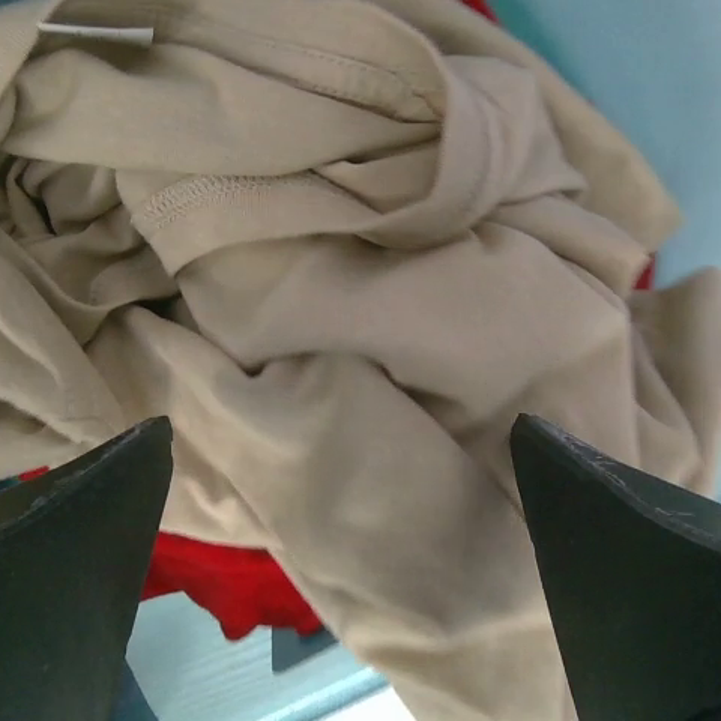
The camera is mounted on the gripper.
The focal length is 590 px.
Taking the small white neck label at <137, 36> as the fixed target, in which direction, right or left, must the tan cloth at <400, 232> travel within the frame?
left
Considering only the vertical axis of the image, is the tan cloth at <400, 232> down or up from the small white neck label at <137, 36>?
down
